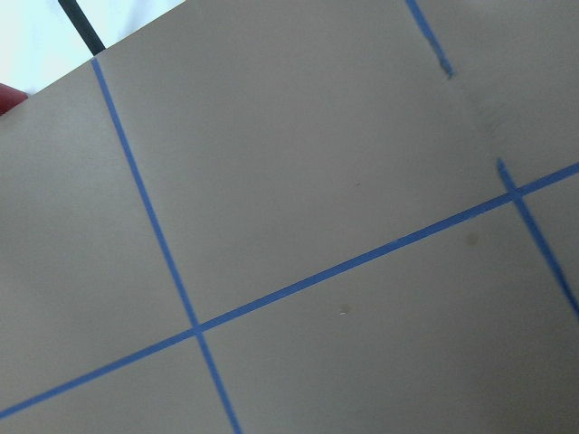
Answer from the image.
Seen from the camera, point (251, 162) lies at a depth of 51.6 centimetres.
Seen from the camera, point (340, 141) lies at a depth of 48.8 centimetres.
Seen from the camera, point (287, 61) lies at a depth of 50.8 centimetres.
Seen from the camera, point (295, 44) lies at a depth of 50.6 centimetres.
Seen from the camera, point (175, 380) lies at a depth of 52.4 centimetres.
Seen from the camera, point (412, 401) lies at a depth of 46.0 centimetres.
